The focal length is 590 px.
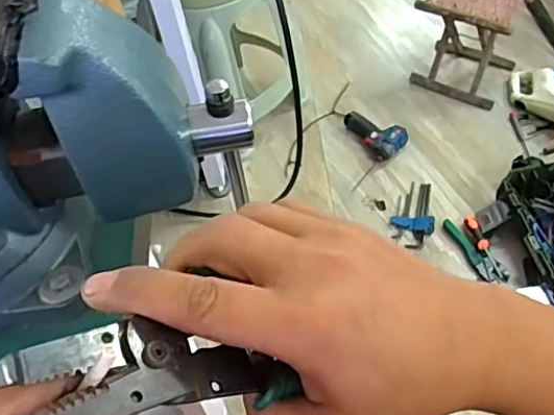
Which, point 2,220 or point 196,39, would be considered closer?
point 2,220

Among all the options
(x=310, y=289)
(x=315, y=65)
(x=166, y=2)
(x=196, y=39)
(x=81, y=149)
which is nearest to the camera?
(x=310, y=289)

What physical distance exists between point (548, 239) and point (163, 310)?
4.482 feet

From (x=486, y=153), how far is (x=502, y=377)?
1.51 m

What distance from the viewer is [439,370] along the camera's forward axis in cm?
21.9

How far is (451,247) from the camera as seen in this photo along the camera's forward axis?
1445mm

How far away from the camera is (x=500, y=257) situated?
4.619 feet

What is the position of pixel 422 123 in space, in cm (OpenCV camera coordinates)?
(44.0, -25.5, 175.7)

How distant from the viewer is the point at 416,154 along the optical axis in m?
1.68

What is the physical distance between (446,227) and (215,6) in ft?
2.71

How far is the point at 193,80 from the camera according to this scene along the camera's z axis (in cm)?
133.8

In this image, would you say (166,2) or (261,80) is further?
(261,80)

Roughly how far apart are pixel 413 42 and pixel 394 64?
0.16m

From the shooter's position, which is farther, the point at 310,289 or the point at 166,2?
the point at 166,2

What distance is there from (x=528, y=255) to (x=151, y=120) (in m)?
1.21

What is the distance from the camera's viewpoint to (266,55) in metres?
2.05

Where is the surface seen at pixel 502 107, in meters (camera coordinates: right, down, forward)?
(0.708, -0.313, 1.780)

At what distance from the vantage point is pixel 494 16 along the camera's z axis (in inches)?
64.45

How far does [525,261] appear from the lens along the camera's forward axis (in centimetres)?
136.0

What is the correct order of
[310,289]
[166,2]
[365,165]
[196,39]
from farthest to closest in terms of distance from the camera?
[365,165] > [196,39] > [166,2] > [310,289]

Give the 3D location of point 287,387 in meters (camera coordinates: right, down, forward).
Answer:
(0.005, 0.068, 0.232)

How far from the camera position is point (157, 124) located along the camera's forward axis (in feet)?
1.23

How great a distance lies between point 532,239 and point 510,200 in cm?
11.9
